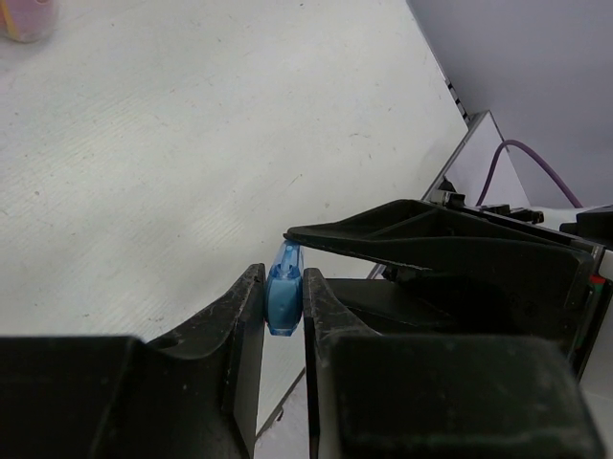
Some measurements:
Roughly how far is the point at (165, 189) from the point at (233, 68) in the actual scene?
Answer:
I get 14.5 cm.
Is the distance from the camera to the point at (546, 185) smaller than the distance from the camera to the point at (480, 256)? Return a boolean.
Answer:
False
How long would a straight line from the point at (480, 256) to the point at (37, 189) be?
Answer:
About 29.8 cm, straight-line.
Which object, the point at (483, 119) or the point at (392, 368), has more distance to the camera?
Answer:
The point at (483, 119).
